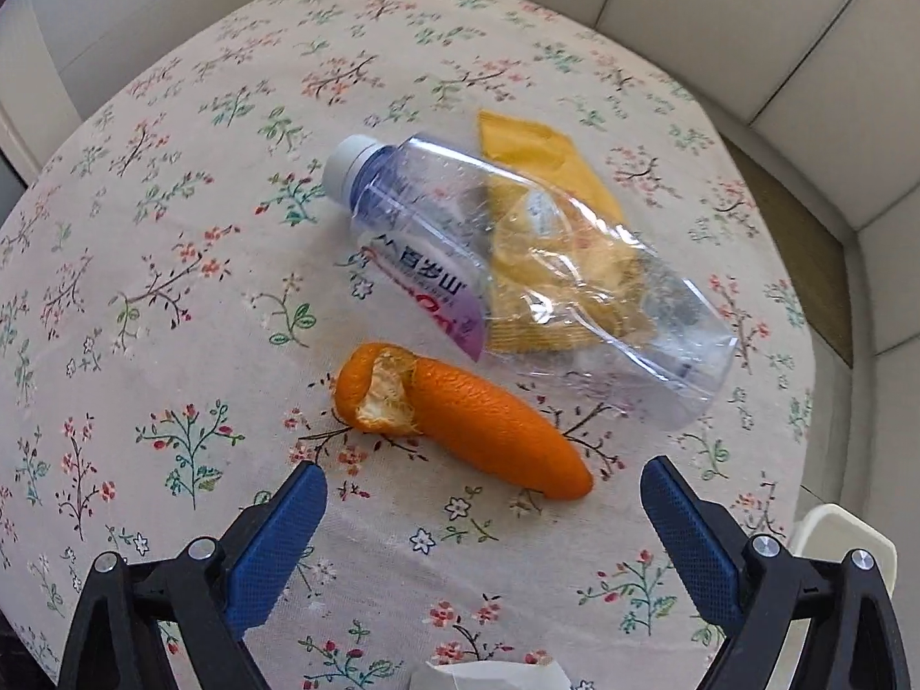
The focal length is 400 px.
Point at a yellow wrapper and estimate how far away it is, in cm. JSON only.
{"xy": [550, 161], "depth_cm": 19.3}
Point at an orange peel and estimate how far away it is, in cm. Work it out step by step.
Pixel: (466, 416)
Endpoints: (339, 374), (582, 461)
Size in pixels = sqrt((582 - 339)^2 + (461 - 374)^2) = 258 px
True size ≈ 9.3 cm
Distance = focal length * true size / size in pixels = 400 * 9.3 / 258 = 14.4 cm
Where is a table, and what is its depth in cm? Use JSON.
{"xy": [169, 199], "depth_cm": 15.9}
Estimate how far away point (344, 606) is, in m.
0.123
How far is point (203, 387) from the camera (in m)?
0.137
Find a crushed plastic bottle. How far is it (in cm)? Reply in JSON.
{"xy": [524, 290], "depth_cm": 15.0}
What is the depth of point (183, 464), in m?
0.126
